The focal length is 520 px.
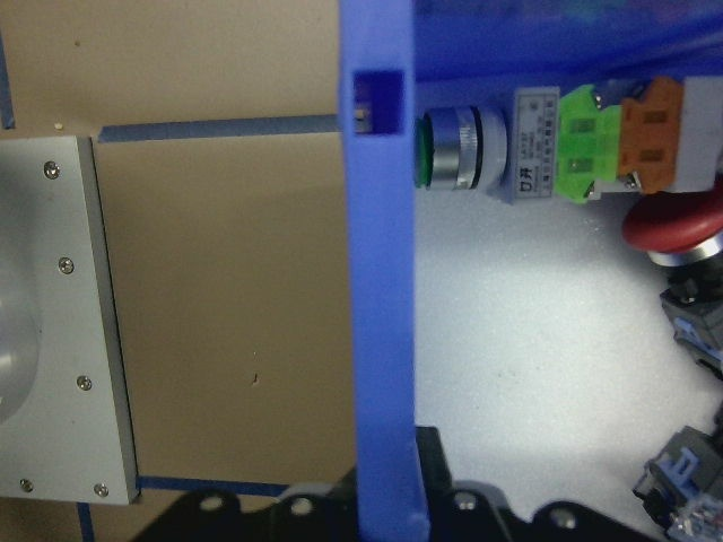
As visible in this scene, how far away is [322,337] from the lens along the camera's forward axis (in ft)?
1.08

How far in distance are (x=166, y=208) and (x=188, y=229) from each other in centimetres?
1.9

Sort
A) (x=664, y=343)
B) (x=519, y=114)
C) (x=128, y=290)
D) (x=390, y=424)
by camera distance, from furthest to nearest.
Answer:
(x=128, y=290) > (x=664, y=343) > (x=519, y=114) > (x=390, y=424)

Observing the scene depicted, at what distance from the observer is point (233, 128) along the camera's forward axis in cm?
31.2

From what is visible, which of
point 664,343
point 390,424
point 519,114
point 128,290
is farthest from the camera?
point 128,290

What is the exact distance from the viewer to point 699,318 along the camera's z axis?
10.34 inches

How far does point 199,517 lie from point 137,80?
28.4 cm

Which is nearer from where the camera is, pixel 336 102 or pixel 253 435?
pixel 336 102

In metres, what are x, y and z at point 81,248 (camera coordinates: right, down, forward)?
(-0.179, -0.013, 0.329)

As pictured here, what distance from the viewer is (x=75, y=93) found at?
1.056 feet

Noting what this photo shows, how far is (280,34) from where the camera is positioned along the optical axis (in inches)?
11.70

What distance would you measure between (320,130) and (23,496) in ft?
1.10

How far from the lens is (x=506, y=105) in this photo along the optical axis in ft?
0.76

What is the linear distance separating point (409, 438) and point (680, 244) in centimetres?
21.7

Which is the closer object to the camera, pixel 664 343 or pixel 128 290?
pixel 664 343

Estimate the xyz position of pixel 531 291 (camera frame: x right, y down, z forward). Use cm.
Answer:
(9.6, 1.3, 30.4)

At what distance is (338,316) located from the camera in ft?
1.07

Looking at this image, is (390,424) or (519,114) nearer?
(390,424)

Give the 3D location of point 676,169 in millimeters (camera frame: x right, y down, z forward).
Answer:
(135, -44, 227)

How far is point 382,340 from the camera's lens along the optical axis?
0.09 m

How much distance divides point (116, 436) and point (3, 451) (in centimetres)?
8.8

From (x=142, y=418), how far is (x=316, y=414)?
0.12 m

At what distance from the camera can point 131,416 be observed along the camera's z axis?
0.36 metres
